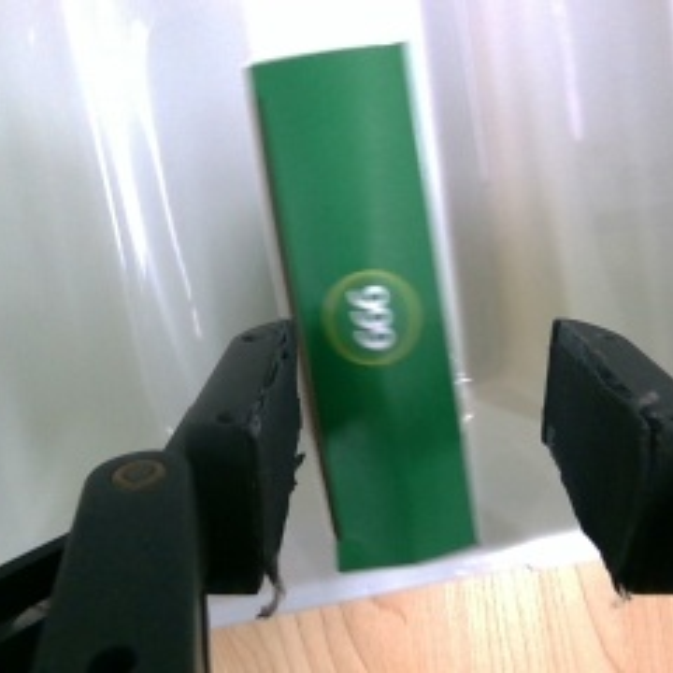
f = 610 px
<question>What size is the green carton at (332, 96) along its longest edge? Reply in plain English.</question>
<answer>It's 3.9 inches long.</answer>
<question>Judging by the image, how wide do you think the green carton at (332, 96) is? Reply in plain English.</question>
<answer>Roughly 1.1 inches.</answer>
